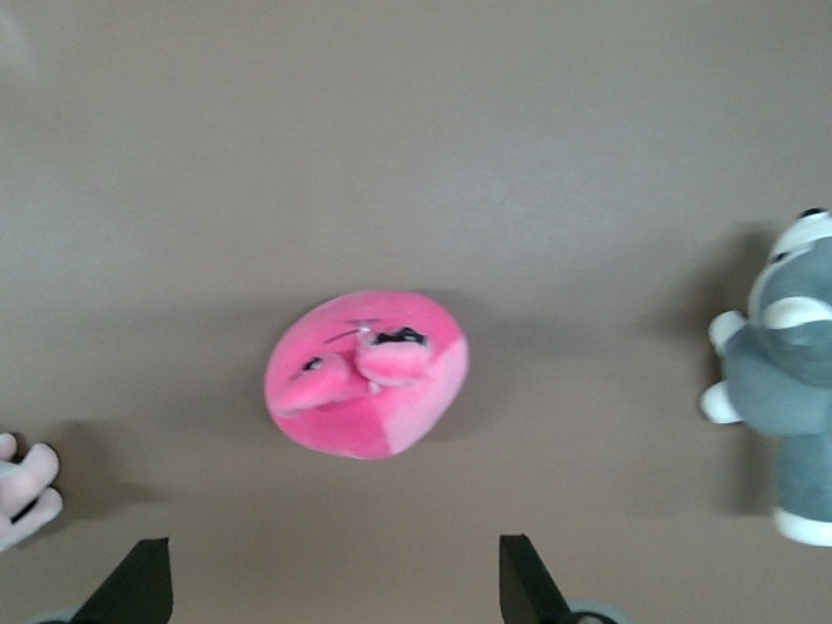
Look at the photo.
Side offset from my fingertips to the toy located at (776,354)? 32.7 cm to the right
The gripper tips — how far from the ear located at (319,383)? 23.1 cm
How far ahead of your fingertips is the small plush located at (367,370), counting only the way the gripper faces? 24.0 cm
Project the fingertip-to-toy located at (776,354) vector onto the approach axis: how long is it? 26.8 cm
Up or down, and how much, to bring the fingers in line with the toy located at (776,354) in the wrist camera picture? 2.0 cm up
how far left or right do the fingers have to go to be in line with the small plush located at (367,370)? 0.9 cm to the right
